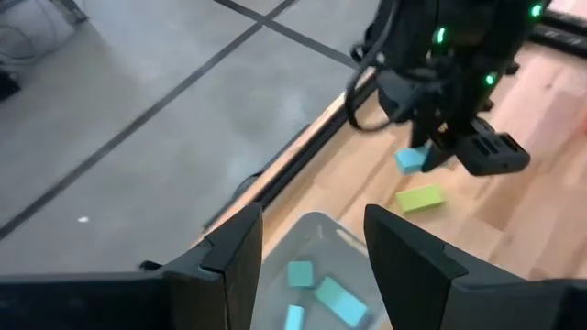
For 'the gripper does not have the small cyan-blue block at (410,160) on its ___ side' to be accurate in the camera view, which word goes in the blank, left or right?
Options: right | left
Answer:
left
Someone sharing the camera's viewpoint is told to glance toward the flat yellow-green rectangular block at (421,198). With 12 o'clock straight ahead, should they glance nearer 9 o'clock or 3 o'clock?
Options: 9 o'clock | 3 o'clock
Answer:
3 o'clock
